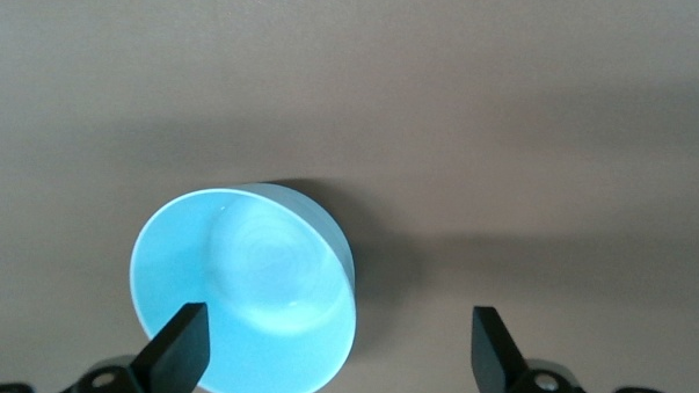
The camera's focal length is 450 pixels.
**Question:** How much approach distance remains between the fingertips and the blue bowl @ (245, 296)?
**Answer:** Roughly 0.106 m.

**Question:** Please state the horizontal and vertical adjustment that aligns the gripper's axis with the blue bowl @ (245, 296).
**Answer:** It's 0.067 m left and 0.040 m down.

